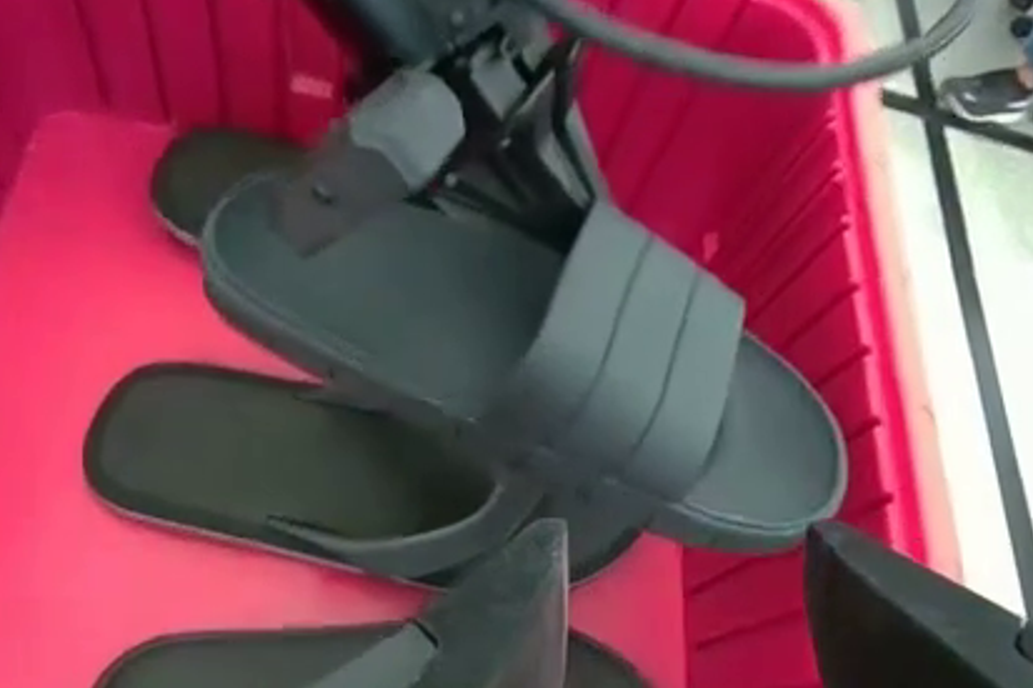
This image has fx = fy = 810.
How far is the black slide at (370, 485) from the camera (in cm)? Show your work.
Real span ≈ 27.6 cm
Edges: (96, 420), (626, 547)
Apparent span = √((626 - 96)² + (547 - 420)²) = 545 px
Distance = focal length × real span / apparent span = 810 × 27.6 / 545 = 41.0 cm
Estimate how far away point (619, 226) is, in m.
0.286
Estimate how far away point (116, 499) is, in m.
0.384
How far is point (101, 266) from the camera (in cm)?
43.9
